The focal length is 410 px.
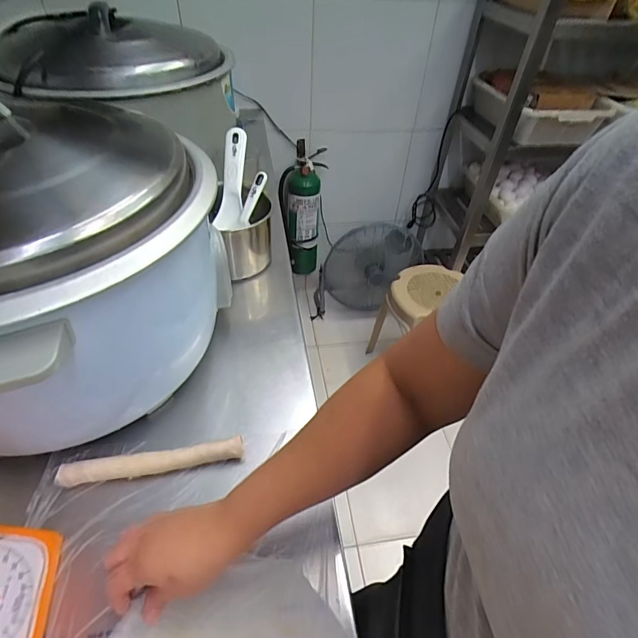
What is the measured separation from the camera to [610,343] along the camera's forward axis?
6.92 inches

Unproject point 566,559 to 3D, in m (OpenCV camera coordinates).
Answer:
(0.098, 0.095, 0.160)

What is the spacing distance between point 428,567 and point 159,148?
1.724 feet

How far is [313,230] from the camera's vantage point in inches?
64.80

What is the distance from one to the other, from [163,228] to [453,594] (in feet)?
1.225

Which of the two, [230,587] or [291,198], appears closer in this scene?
[230,587]

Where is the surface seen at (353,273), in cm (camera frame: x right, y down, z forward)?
(15.3, -20.2, 179.5)

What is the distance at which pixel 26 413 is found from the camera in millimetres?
432

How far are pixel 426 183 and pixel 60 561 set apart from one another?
5.387 feet

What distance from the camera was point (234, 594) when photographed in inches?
16.01

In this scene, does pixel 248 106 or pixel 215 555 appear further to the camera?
pixel 248 106

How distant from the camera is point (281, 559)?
0.431 metres

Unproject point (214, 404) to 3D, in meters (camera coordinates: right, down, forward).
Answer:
(-0.146, 0.118, 0.565)

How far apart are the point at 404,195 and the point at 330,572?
149.9 cm

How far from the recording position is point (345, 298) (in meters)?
2.000

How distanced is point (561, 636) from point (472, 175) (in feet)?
5.154

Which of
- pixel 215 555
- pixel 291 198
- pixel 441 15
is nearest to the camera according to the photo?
pixel 215 555

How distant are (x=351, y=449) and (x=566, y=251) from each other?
0.243m

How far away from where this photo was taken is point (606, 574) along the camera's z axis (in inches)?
5.79

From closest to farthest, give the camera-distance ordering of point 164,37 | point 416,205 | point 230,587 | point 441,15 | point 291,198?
1. point 230,587
2. point 164,37
3. point 441,15
4. point 291,198
5. point 416,205

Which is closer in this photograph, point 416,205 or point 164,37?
point 164,37

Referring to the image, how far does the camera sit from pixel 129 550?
374 mm

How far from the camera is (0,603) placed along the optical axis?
0.355 meters
